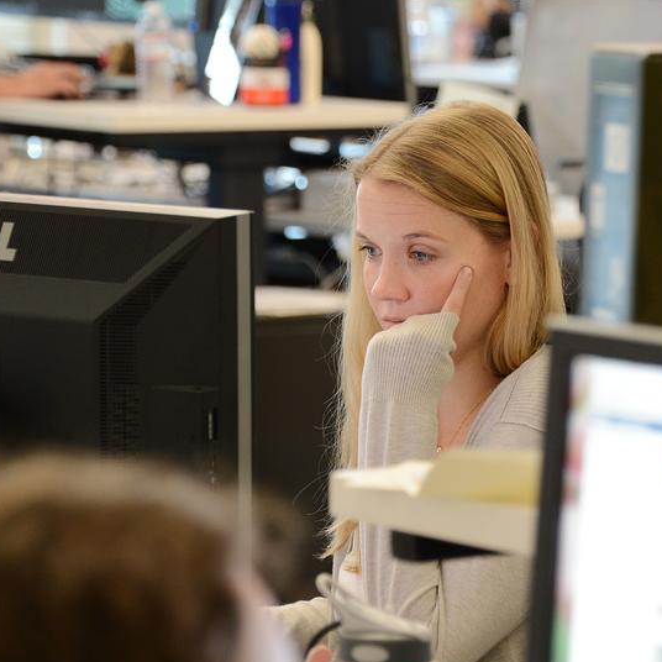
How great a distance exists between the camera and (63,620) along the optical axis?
3.37 feet

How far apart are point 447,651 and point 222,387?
36 cm

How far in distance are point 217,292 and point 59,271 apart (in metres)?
0.14

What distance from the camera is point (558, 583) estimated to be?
4.53ft

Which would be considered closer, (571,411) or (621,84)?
(571,411)

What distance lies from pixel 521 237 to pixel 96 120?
3.09 m

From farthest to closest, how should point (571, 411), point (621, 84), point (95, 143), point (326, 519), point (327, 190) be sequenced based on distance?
point (327, 190) → point (95, 143) → point (326, 519) → point (621, 84) → point (571, 411)

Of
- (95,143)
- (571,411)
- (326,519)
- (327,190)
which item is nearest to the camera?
(571,411)

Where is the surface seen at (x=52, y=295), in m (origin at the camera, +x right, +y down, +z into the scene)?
(-0.20, -0.03, 2.09)

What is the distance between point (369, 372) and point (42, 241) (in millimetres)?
308

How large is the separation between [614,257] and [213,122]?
3.97 meters

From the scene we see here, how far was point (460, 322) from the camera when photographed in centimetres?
263

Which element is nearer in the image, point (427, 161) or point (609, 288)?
point (609, 288)

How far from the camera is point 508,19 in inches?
453

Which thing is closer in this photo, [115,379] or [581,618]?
[581,618]

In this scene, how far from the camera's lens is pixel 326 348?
438cm

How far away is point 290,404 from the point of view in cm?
438

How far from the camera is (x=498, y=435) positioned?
2417 mm

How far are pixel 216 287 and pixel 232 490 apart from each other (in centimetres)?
15

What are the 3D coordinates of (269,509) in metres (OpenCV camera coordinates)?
(-0.04, 0.11, 1.85)

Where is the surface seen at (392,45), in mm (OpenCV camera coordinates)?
(137, -641, 6478)

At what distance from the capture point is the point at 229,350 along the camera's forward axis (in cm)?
203

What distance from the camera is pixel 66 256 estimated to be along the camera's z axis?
6.87ft
